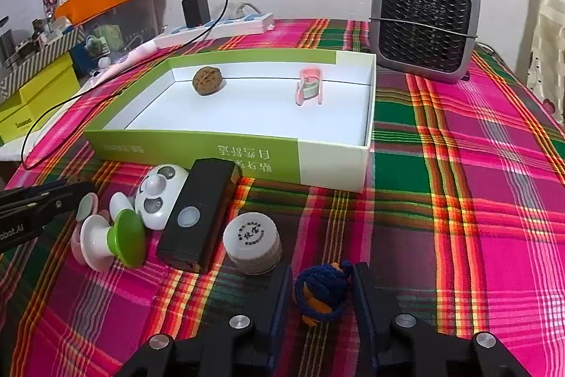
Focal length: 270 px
Q1. If a portrait-mode effect kept the foreground crisp and blurred the background, which of the pink clip or the grey cap near (253, 244) would end up sharper? Answer in JSON.
A1. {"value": "the grey cap"}

Q2. If the image is rotated 180 degrees, which side of the blue-and-orange knitted ball does the charger end up on: left or right? Answer in JSON.
A2. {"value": "right"}

Q3. If you nudge a selection box from the pink clip to the green-and-white box lid on this image using arrow keys, do you press left or right? Answer in JSON.
A3. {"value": "left"}

Q4. With the camera looking straight north, which compass direction, east or west, leads from the grey fan heater toward the green-and-white box lid? Answer in JSON.
A4. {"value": "west"}

Q5. To slide the charger toward the centre of the photo, which side of it should I push, right or left? Answer in JSON.
A5. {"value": "left"}

Q6. After rotating the picture half a turn, is the grey fan heater on the left or right of the green-and-white spool? Answer in JSON.
A6. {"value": "left"}

